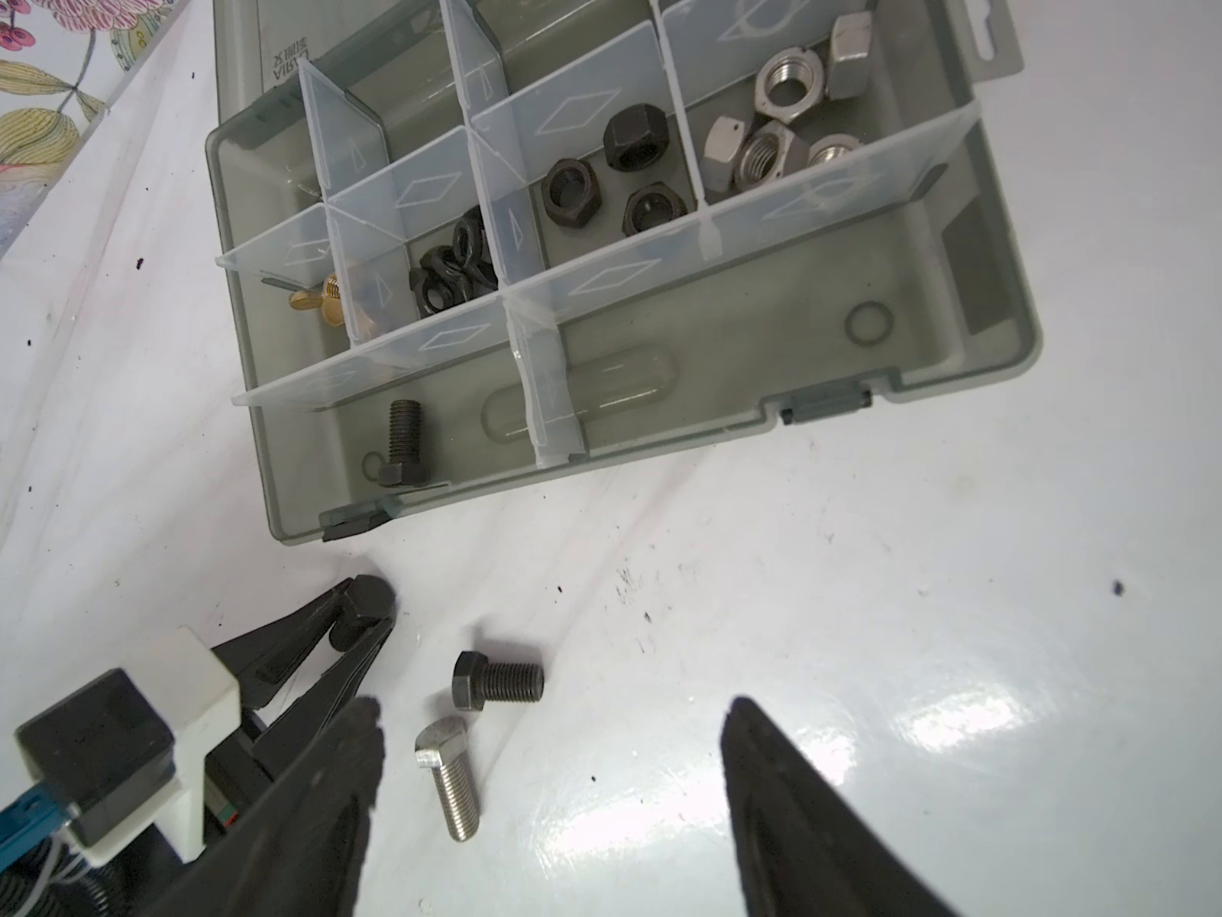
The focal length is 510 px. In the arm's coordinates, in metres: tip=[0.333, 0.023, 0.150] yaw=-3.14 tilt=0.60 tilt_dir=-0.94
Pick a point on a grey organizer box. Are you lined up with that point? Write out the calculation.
Grey organizer box: at (945, 380)
Spot straight below the gripper: (671, 569)
Gap right in the image ~ 0.087 m
Gap up in the image ~ 0.069 m
Image right, in the arm's axes = (cos(yaw), sin(yaw)) = (cos(-3.14), sin(-3.14)) = (-1.000, -0.002)
Image up, in the arm's axes = (-sin(yaw), cos(yaw)) = (0.002, -1.000)
Move = gap right * image right + gap up * image up = 0.087 * (-1.000, -0.002) + 0.069 * (0.002, -1.000) = (-0.087, -0.069) m
Goal = tip + move = (0.333, 0.023) + (-0.087, -0.069) = (0.246, -0.046) m
Distance to move = sqrt((-0.087)**2 + (-0.069)**2) = 0.111 m
Lined up (within 0.02 m)? 0.111 >= 0.02, so no
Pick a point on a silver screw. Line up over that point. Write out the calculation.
Silver screw: at (449, 781)
Spot straight below the gripper: (671, 569)
Gap right in the image ~ -0.104 m
Gap up in the image ~ -0.104 m
Image right, in the arm's axes = (cos(yaw), sin(yaw)) = (cos(-3.14), sin(-3.14)) = (-1.000, -0.002)
Image up, in the arm's axes = (-sin(yaw), cos(yaw)) = (0.002, -1.000)
Move = gap right * image right + gap up * image up = -0.104 * (-1.000, -0.002) + (-0.104) * (0.002, -1.000) = (0.104, 0.104) m
Goal = tip + move = (0.333, 0.023) + (0.104, 0.104) = (0.437, 0.127) m
Distance to move = sqrt(0.104**2 + 0.104**2) = 0.147 m
Lined up already (within 0.02 m)? 0.147 >= 0.02, so no
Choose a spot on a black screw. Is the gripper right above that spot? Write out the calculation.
Black screw: at (494, 679)
Spot straight below the gripper: (671, 569)
Gap right in the image ~ -0.078 m
Gap up in the image ~ -0.052 m
Image right, in the arm's axes = (cos(yaw), sin(yaw)) = (cos(-3.14), sin(-3.14)) = (-1.000, -0.002)
Image up, in the arm's axes = (-sin(yaw), cos(yaw)) = (0.002, -1.000)
Move = gap right * image right + gap up * image up = -0.078 * (-1.000, -0.002) + (-0.052) * (0.002, -1.000) = (0.078, 0.052) m
Goal = tip + move = (0.333, 0.023) + (0.078, 0.052) = (0.411, 0.075) m
Distance to move = sqrt(0.078**2 + 0.052**2) = 0.094 m
Lined up (within 0.02 m)? 0.094 >= 0.02, so no
